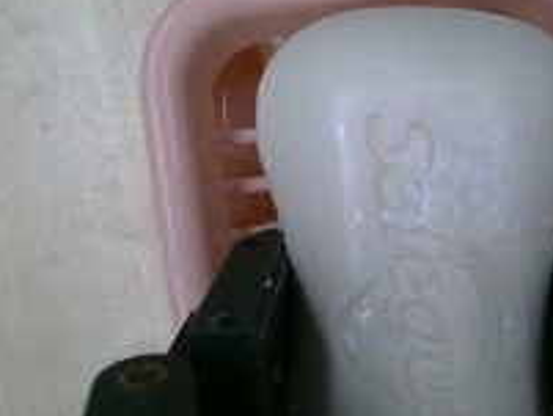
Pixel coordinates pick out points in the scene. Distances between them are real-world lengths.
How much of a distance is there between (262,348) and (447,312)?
0.83 inches

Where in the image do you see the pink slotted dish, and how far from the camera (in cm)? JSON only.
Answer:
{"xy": [171, 106], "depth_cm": 10.8}

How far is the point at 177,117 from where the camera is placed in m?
0.108

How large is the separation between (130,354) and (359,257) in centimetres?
9.0

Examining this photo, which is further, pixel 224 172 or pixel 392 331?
pixel 224 172

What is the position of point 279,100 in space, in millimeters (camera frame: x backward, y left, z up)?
(-76, -1, 13)

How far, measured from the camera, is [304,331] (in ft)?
0.246

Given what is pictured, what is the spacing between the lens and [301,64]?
7.5cm

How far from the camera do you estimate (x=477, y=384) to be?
65 mm

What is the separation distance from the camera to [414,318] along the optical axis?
66 millimetres

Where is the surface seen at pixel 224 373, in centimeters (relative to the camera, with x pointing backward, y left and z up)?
(-6.7, 0.6, -1.8)

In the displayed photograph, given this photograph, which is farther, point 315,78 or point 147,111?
point 147,111

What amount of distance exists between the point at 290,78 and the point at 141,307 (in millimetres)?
84

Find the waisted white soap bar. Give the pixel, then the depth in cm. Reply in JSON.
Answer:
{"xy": [430, 282], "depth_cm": 6.6}

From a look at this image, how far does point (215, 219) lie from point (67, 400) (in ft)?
0.220

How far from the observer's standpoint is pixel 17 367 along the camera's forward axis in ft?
0.480

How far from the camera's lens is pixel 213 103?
4.34 inches

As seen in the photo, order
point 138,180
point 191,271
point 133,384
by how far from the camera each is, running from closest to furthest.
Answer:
point 133,384
point 191,271
point 138,180

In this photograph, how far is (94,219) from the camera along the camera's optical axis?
0.144m
